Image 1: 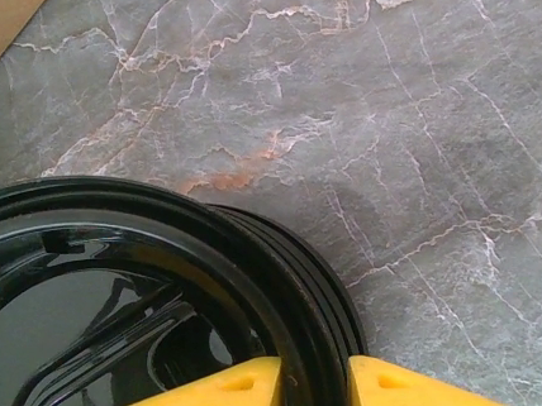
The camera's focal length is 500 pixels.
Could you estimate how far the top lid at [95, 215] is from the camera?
It's roughly 0.087m from the lens.
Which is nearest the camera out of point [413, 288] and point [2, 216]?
Looks like point [2, 216].
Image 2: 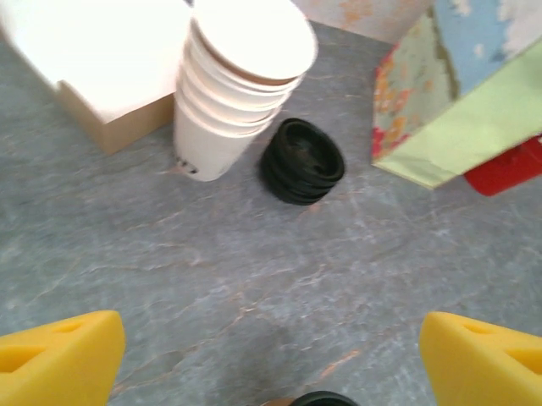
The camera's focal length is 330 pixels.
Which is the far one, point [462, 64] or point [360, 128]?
That would be point [360, 128].
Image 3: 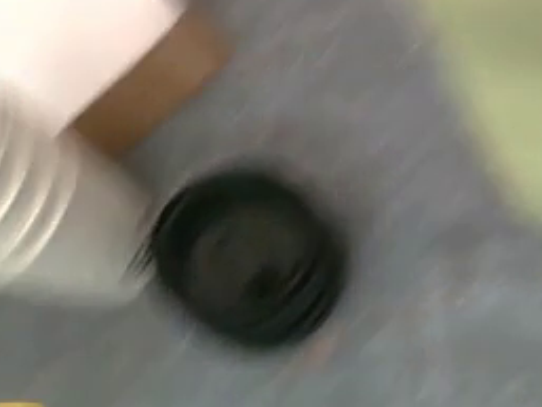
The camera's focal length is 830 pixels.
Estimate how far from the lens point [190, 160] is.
Looks like 0.521m.
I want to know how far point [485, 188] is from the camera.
About 0.437m.
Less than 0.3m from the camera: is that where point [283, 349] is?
no
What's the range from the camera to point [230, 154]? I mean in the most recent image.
The depth is 0.511m.
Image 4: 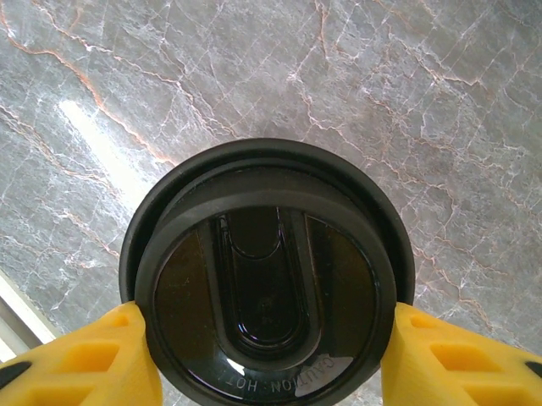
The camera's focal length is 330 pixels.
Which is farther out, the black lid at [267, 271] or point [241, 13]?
My answer is point [241, 13].
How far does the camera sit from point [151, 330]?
It's roughly 0.076m from the lens.
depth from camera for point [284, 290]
Approximately 0.098m.
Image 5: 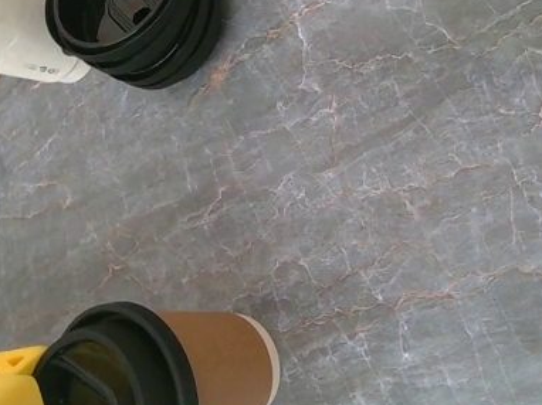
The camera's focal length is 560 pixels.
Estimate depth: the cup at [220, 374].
Depth: 0.260m.
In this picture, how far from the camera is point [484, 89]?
Its depth is about 0.258m.
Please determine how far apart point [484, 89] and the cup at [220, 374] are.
About 0.183m, straight-line.
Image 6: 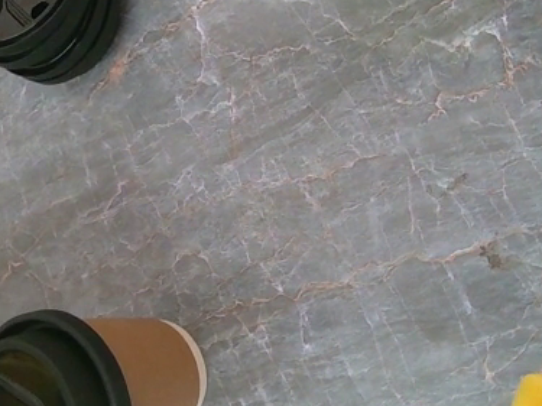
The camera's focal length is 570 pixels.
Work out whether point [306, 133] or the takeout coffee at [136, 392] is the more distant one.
That's point [306, 133].
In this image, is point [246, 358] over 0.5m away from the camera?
no
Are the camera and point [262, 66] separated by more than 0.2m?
yes
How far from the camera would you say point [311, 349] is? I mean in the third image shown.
0.452m or so.
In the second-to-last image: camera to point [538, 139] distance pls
I'd say 0.243m.
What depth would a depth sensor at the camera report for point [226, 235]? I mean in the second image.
It's 0.353m away.
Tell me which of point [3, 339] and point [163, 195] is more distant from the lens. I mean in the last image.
Point [163, 195].
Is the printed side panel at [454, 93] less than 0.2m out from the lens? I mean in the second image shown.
no
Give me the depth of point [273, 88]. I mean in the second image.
Roughly 0.226m.
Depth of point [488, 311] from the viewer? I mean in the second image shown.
It's about 0.446m away.
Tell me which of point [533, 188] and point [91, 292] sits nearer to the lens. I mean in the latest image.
Point [533, 188].
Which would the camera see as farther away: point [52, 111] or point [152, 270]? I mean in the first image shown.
Point [52, 111] sits farther back.
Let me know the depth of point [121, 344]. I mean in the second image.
Its depth is about 0.095m.
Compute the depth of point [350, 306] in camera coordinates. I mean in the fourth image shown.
0.091m or so.
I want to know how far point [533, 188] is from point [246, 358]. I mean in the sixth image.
Roughly 0.161m in a straight line.
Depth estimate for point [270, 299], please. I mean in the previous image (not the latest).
I'd say 0.319m.
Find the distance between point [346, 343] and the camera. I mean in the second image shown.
The depth is 0.354m.
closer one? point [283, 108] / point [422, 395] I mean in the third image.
Point [422, 395] is the nearer one.
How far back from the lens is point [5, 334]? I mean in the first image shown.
Depth: 0.101m.
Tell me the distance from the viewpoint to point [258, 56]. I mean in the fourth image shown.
Looks like 0.174m.
